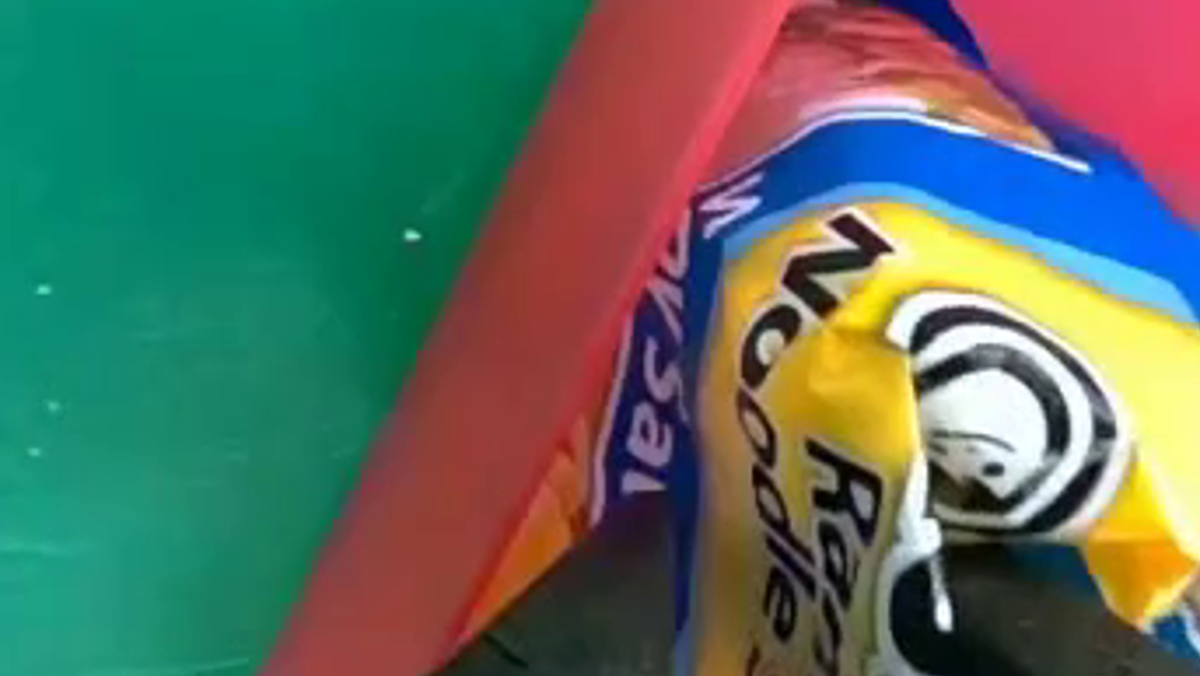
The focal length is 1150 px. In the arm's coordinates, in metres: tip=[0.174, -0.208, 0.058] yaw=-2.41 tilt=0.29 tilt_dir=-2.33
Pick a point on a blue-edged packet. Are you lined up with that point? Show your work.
Blue-edged packet: pixel (1047, 436)
Spot straight below the gripper: (634, 343)
Error right in the picture ≈ 0.010 m
Error up in the picture ≈ 0.020 m, ignoring height (the point only appears below the landing spot because of the viewpoint)
Picture right, in the arm's axes = (cos(yaw), sin(yaw)) = (cos(-2.41), sin(-2.41)) = (-0.744, -0.668)
Picture up, in the arm's axes = (-sin(yaw), cos(yaw)) = (0.668, -0.744)
Move = error right × picture right + error up × picture up = 0.010 × (-0.744, -0.668) + 0.020 × (0.668, -0.744) = (0.006, -0.022) m
New position = tip + move = (0.174, -0.208) + (0.006, -0.022) = (0.180, -0.230) m
Distance to move = √(0.006² + (-0.022)²) = 0.023 m
Lined up (within 0.02 m)? 0.023 ≥ 0.02, so no
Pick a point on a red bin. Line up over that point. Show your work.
Red bin: pixel (516, 260)
Spot straight below the gripper: (634, 343)
Error right in the picture ≈ -0.019 m
Error up in the picture ≈ 0.020 m
Picture right, in the arm's axes = (cos(yaw), sin(yaw)) = (cos(-2.41), sin(-2.41)) = (-0.744, -0.668)
Picture up, in the arm's axes = (-sin(yaw), cos(yaw)) = (0.668, -0.744)
Move = error right × picture right + error up × picture up = -0.019 × (-0.744, -0.668) + 0.020 × (0.668, -0.744) = (0.027, -0.002) m
New position = tip + move = (0.174, -0.208) + (0.027, -0.002) = (0.201, -0.210) m
Distance to move = √(0.027² + (-0.002)²) = 0.027 m
Lined up to begin with (within 0.02 m)? 0.027 ≥ 0.02, so no
